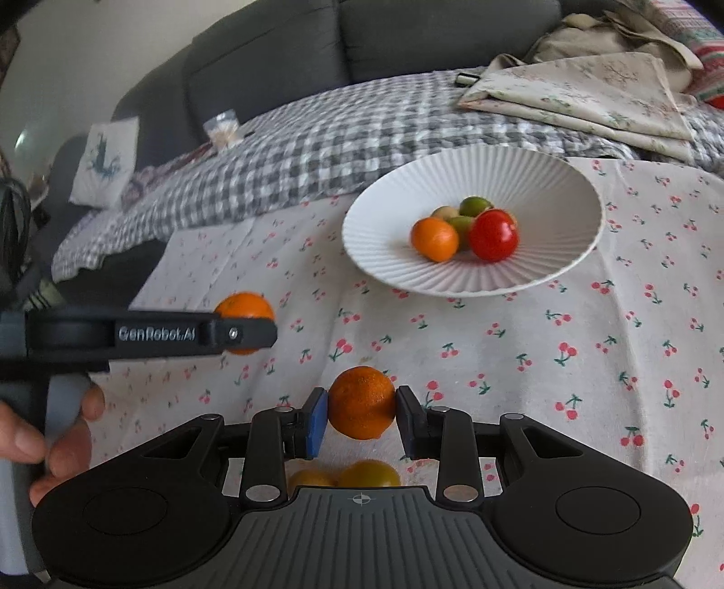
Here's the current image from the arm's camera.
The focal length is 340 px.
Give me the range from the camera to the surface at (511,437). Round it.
8 cm from the camera.
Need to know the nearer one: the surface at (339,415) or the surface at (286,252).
The surface at (339,415) is in front.
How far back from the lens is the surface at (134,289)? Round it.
53 cm from the camera.
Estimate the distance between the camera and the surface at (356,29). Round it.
Somewhere near 66 cm.
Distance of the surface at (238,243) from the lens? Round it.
43 cm from the camera.
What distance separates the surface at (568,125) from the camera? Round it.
I'd estimate 29 cm.
